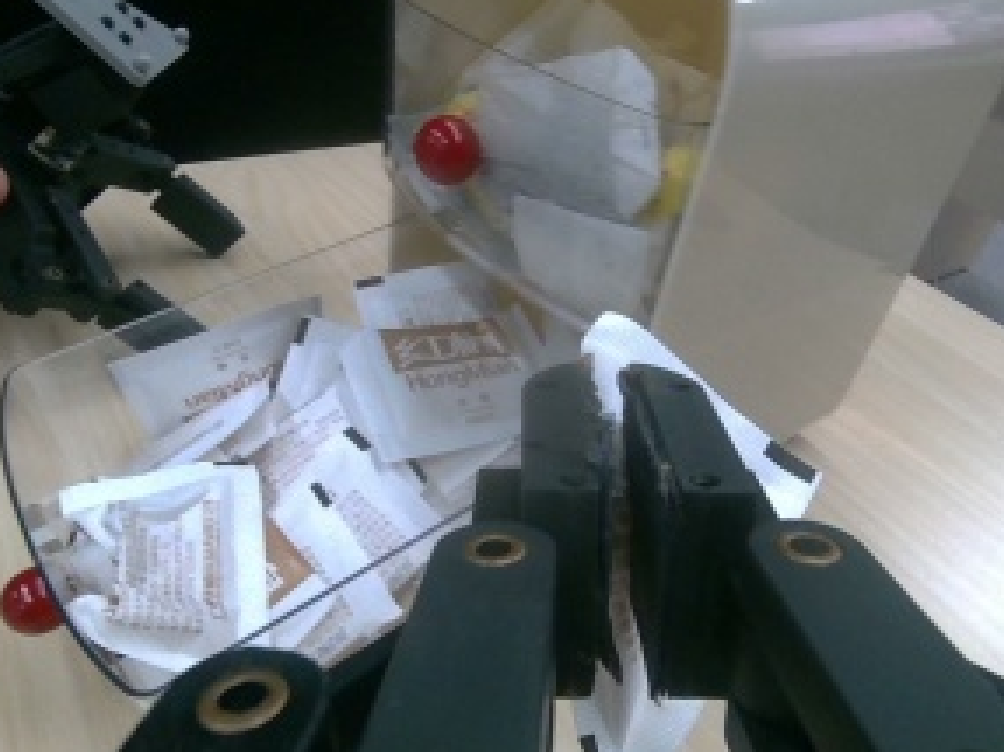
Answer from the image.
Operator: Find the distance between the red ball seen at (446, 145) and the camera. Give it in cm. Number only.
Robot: 19.0
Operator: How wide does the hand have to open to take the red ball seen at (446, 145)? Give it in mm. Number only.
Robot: 17
